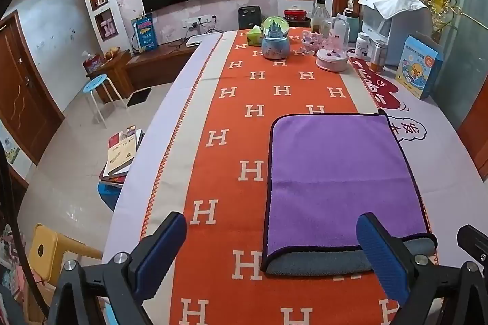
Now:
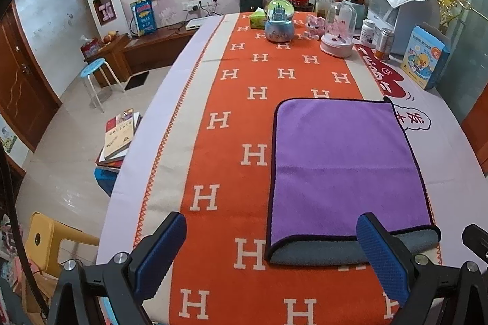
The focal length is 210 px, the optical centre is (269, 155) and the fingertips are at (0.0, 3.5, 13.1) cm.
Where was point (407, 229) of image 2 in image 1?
[402, 238]
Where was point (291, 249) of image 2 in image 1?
[287, 260]
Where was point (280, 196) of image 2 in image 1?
[275, 210]
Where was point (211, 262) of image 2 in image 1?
[210, 273]
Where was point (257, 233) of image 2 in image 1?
[254, 245]
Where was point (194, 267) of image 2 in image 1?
[194, 278]
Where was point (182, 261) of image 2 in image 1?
[182, 273]
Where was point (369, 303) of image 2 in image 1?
[365, 311]
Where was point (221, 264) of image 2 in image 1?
[219, 275]
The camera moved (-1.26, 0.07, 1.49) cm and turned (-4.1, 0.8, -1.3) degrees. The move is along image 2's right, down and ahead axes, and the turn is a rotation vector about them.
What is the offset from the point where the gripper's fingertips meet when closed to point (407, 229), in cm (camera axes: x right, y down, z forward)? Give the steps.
Same point in image 1: (402, 238)
Lens distortion: too large to triangulate
Estimated depth ≈ 26.4 cm
Right of the camera ≈ 21.8 cm
Down from the camera ≈ 11.7 cm
From the fingertips = (right, down, depth) - fingertips = (21.8, 11.7, 26.4) - (0.0, 3.5, 13.1) = (21.8, 8.2, 13.3) cm
Would closing now pinch that exact spot? no
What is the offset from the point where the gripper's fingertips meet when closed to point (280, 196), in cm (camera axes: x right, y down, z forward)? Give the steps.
Same point in image 1: (275, 210)
Lens distortion: small
With the camera's turn undone = (275, 210) rotated by (4.1, -0.8, 1.3) degrees = (271, 194)
Shift in x = 271 - 280 = -9 px, too small to triangulate
Estimated depth ≈ 32.3 cm
Right of the camera = (x - centre x) × depth / focal length = (280 - 269) × 32.3 / 210 = 1.7 cm
Down from the camera = (y - centre y) × depth / focal length = (196 - 155) × 32.3 / 210 = 6.3 cm
From the fingertips = (right, down, depth) - fingertips = (1.7, 6.3, 32.3) - (0.0, 3.5, 13.1) = (1.7, 2.8, 19.2) cm
Would closing now pinch that exact spot? no
